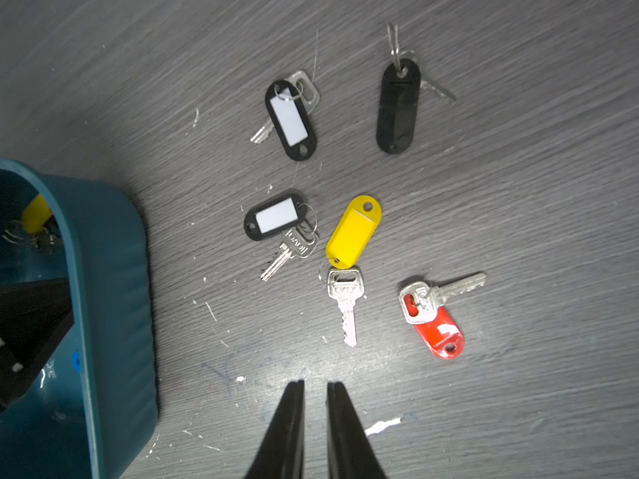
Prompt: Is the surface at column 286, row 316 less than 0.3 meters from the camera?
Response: yes

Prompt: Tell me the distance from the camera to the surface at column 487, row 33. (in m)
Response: 0.146 meters

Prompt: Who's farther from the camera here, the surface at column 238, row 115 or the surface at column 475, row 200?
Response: the surface at column 238, row 115

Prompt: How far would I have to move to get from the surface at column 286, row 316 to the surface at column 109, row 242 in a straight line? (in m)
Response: 0.128 meters

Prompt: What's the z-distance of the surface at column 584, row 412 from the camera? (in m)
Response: 0.159 meters

